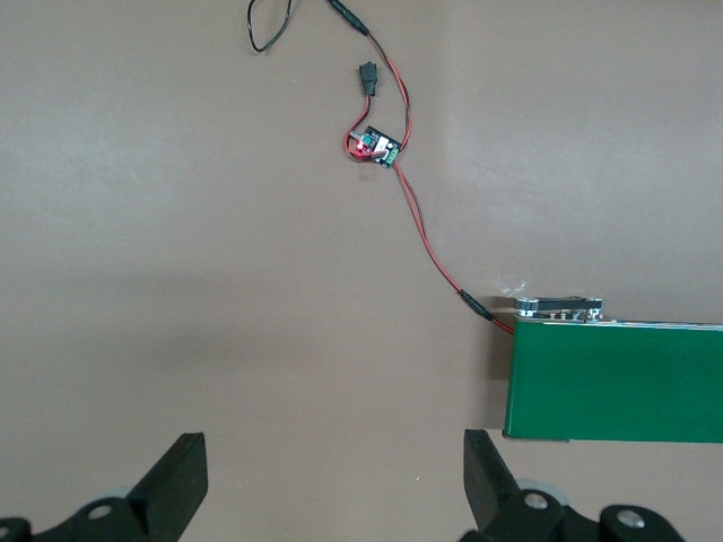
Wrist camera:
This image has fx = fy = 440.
From where the picture was taken, the surface at (x=482, y=303) is about 591 millimetres away.
The surface at (x=325, y=156) appears at a camera distance of 559 millimetres.
The surface at (x=106, y=464) and the surface at (x=327, y=93) are 587 millimetres apart.
The surface at (x=327, y=93) appears at a camera distance of 548 millimetres.
